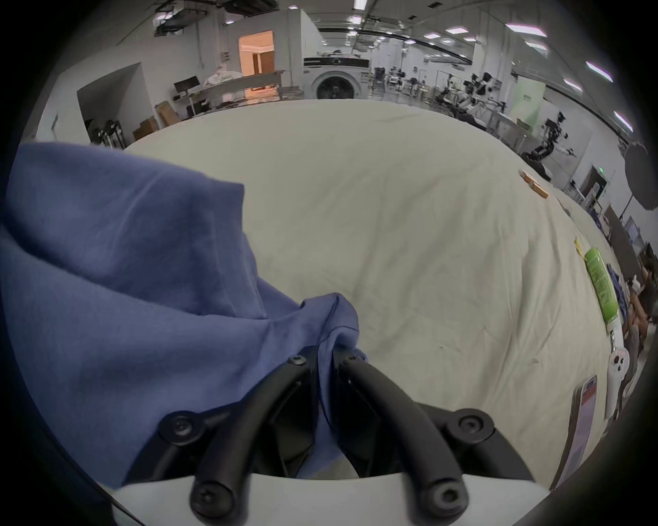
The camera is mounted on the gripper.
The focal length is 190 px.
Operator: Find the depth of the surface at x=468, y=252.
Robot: ~0.151m
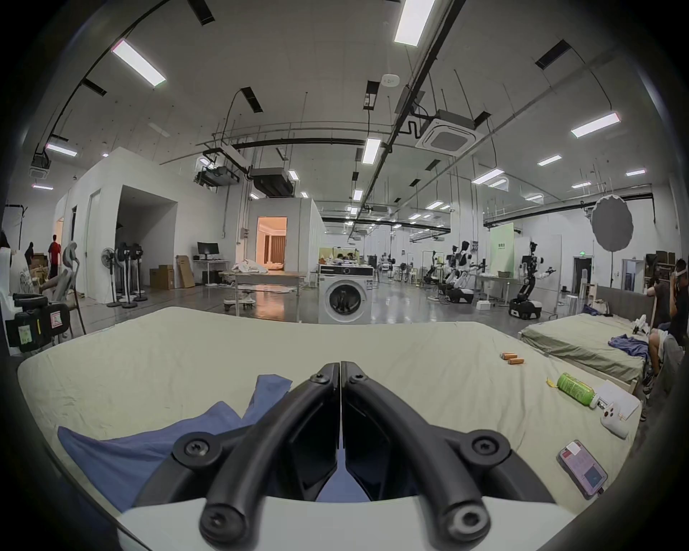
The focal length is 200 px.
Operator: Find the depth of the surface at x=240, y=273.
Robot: ~2.019m
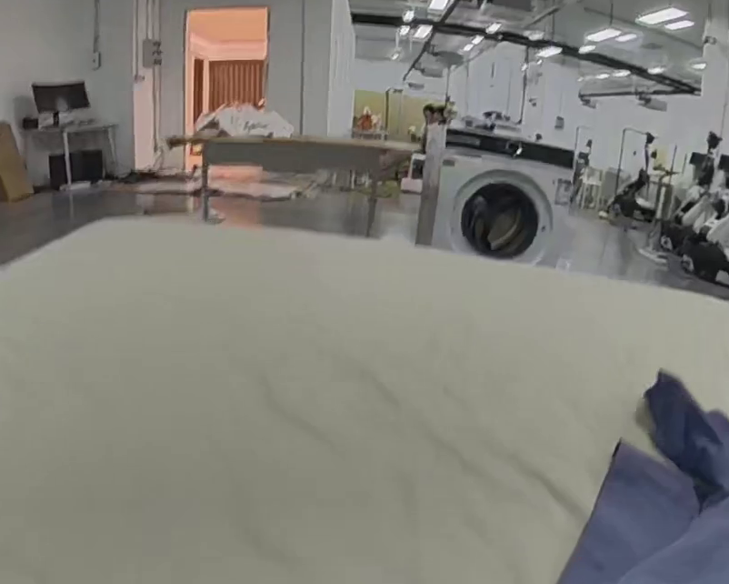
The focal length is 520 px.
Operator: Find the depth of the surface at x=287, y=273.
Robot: ~0.772m
